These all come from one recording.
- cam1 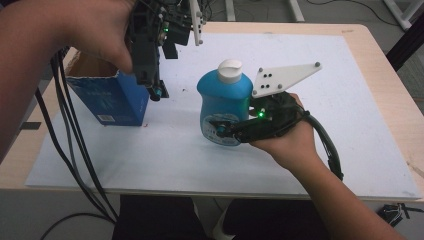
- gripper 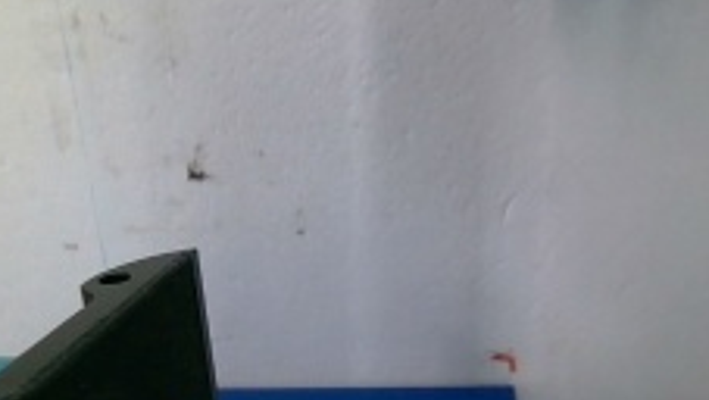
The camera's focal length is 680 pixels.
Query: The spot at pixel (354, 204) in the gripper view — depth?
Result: About 10 inches from the camera.
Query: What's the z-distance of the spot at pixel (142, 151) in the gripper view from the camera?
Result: Somewhere near 11 inches.
